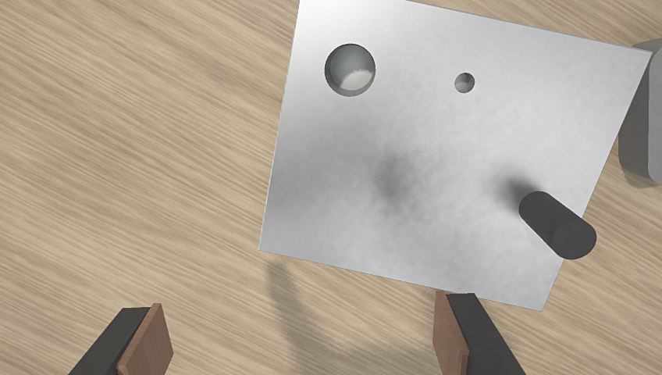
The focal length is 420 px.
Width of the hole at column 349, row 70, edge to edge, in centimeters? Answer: 1.7
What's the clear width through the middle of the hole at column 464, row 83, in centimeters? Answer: 0.6
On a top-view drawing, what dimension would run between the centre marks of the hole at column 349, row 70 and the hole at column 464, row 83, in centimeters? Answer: 3.7
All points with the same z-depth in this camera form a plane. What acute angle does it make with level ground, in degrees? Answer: 18
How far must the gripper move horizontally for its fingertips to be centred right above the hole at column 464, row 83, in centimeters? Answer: 7.4
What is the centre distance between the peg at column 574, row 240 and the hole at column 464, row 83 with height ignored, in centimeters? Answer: 5.1
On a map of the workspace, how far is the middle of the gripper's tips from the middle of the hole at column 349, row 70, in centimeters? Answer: 6.1
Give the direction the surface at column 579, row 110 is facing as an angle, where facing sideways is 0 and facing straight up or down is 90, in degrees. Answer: 90
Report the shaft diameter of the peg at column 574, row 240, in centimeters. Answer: 1.2
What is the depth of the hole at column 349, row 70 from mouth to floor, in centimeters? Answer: 2.6
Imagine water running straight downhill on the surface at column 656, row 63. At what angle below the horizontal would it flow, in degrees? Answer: 0
